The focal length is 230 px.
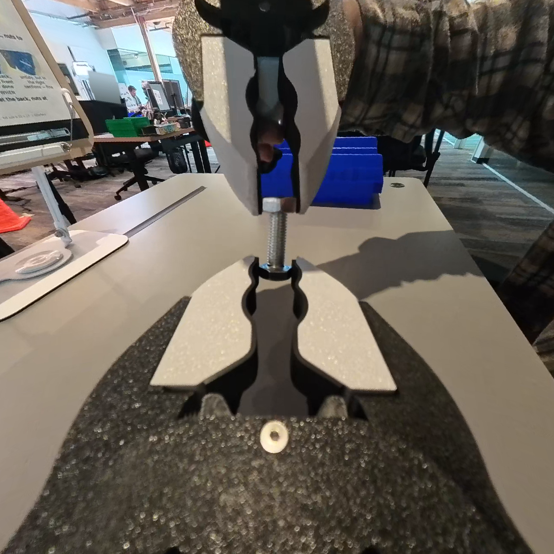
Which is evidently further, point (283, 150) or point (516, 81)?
point (283, 150)

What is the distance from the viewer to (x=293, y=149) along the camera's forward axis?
123 millimetres

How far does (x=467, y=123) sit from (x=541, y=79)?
52 millimetres

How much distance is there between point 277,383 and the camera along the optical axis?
0.206 metres

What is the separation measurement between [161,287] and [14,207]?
162.32 inches

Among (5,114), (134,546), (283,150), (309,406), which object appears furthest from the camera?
(283,150)

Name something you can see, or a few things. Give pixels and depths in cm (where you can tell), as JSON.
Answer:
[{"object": "grey table", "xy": [389, 314]}, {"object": "plaid sleeve", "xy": [449, 75], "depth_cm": 20.0}, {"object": "nut", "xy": [274, 267], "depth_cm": 12.3}, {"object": "bolt", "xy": [276, 239], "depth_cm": 11.6}]

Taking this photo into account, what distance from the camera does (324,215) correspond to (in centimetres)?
48.1

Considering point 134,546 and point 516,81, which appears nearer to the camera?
point 134,546

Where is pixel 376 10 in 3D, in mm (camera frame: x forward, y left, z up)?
(171, -73, 196)

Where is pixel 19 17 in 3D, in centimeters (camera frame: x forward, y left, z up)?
(30.6, 33.9, 34.2)

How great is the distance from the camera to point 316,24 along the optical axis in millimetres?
125

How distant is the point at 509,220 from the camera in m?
1.944

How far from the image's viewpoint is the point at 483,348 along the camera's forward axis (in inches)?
8.74

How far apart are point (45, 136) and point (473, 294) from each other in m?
0.607

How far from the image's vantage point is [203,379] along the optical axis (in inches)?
2.52

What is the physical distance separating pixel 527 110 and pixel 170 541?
1.213 feet

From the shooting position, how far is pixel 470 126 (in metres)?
0.240
